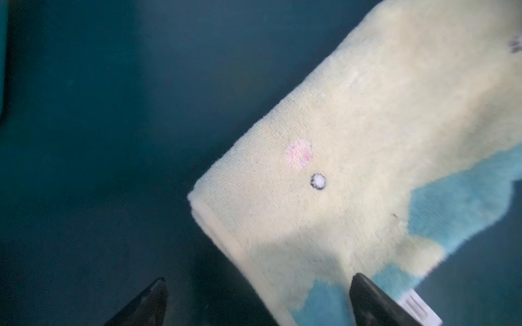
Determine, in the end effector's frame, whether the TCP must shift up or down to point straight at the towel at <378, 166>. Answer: up
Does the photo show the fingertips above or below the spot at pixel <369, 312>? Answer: above
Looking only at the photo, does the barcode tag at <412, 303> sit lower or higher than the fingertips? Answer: lower
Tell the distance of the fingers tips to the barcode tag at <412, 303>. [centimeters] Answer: 9.7 centimetres
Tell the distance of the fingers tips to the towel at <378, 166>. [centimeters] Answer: 9.3 centimetres
